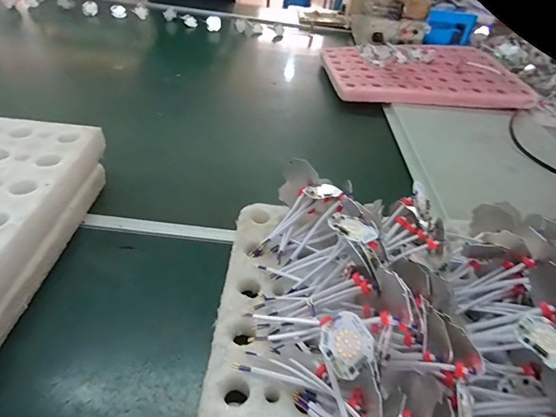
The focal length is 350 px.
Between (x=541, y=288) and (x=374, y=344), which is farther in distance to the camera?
(x=541, y=288)

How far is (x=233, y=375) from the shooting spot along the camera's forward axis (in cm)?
34.6

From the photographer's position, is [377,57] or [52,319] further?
[377,57]

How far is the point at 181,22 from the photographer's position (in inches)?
53.52

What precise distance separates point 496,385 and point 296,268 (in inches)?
9.30

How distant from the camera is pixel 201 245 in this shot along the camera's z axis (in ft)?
1.641

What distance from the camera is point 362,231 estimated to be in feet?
1.207

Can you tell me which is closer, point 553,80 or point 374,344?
point 374,344

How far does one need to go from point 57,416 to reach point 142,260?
0.193 metres

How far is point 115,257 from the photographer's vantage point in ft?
1.566

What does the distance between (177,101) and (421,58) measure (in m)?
0.753

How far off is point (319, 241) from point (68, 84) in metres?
1.361

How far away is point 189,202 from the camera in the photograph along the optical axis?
0.727 m

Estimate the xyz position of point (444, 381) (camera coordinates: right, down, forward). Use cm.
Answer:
(15.4, 16.0, 32.5)

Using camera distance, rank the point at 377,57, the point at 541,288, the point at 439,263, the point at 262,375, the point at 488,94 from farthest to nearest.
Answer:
the point at 377,57
the point at 488,94
the point at 439,263
the point at 541,288
the point at 262,375

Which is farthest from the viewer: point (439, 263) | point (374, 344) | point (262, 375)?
point (439, 263)

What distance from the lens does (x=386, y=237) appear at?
0.430m

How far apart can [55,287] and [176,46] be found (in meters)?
1.160

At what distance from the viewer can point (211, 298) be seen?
436 millimetres

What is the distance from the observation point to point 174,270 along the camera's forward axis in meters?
0.466

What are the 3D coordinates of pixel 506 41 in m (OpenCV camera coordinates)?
(0.899, -0.656, 1.379)

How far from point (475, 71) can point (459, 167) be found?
45.0 centimetres

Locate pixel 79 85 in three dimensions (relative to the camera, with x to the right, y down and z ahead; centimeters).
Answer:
(-77.9, -48.2, 137.4)
